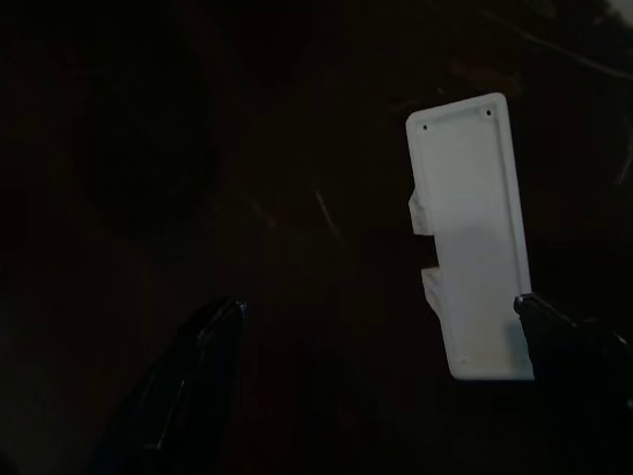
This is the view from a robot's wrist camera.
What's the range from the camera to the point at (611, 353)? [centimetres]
7.5
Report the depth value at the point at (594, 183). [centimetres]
12.2
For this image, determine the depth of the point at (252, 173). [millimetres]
157
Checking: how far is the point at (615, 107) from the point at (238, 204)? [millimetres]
114
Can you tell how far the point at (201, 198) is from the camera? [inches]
6.6
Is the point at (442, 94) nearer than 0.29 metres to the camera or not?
yes
